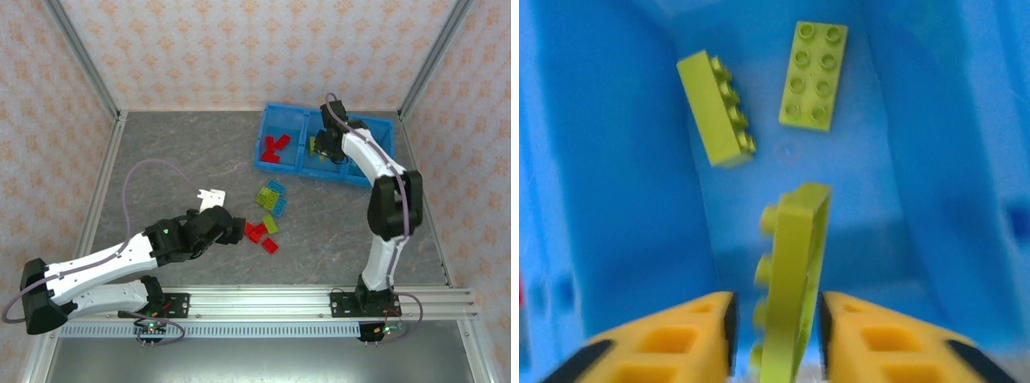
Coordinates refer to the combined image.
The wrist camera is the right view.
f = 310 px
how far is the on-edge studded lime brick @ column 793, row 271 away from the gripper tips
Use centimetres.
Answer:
2.4 centimetres
